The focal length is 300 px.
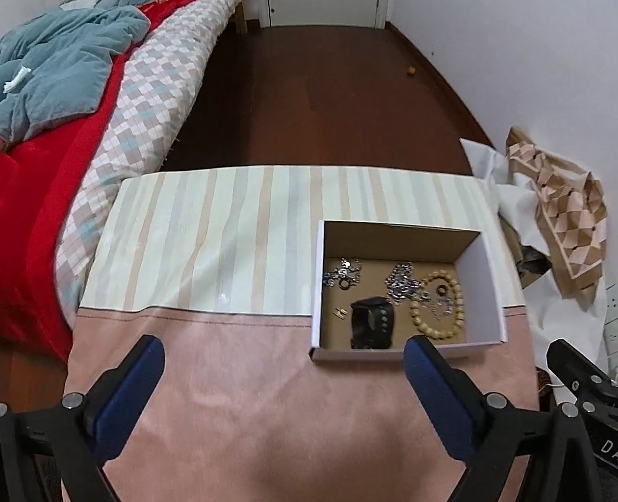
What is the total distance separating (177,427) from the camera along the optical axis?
244 mm

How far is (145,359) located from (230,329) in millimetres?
215

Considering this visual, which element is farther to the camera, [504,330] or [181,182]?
[181,182]

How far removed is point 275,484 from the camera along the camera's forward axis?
22.3 cm

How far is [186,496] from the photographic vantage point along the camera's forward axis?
206 mm

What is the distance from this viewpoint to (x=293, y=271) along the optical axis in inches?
13.20

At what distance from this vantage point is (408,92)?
131.9 centimetres

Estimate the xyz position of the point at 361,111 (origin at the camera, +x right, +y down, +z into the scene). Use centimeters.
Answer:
(23.8, -60.9, 120.6)

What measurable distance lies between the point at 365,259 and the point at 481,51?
1.244m

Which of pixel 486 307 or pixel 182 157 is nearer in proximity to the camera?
pixel 486 307

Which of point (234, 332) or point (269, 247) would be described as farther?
point (269, 247)

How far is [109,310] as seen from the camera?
0.298 meters

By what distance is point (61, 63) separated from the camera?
0.395 m

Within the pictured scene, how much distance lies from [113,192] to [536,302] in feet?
3.163

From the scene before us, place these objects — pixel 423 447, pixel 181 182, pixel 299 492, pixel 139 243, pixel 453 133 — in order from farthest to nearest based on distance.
pixel 453 133 > pixel 181 182 > pixel 139 243 > pixel 423 447 > pixel 299 492

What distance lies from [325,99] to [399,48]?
0.946 meters

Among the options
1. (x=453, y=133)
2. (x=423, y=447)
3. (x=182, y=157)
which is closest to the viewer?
(x=423, y=447)

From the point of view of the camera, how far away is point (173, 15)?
762 mm

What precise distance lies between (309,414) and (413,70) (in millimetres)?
1744

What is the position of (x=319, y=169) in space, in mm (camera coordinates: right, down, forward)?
(15, -114, 410)

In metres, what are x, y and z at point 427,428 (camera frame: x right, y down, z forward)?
(0.126, 0.181, 0.254)

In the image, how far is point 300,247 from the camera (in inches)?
13.80

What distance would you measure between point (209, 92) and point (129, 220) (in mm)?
1192
